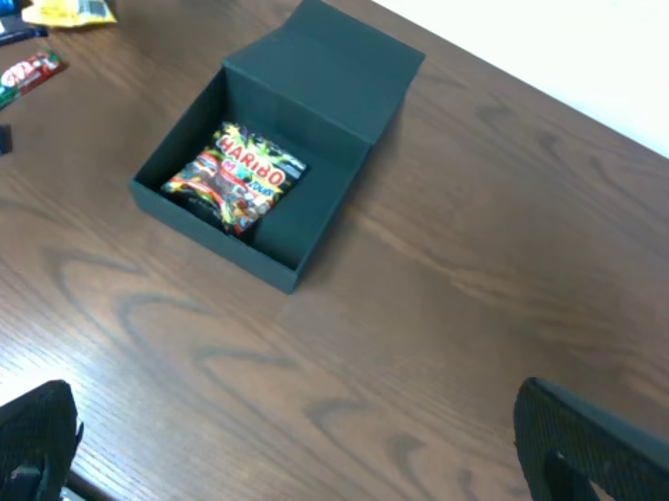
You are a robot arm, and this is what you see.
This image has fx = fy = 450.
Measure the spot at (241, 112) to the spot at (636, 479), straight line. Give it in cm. 56.0 cm
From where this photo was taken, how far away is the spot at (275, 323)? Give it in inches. 19.7 in
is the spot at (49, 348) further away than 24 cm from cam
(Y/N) Y
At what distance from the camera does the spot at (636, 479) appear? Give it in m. 0.065 m
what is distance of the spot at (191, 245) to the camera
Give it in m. 0.508 m
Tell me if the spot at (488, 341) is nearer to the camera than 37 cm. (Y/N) N
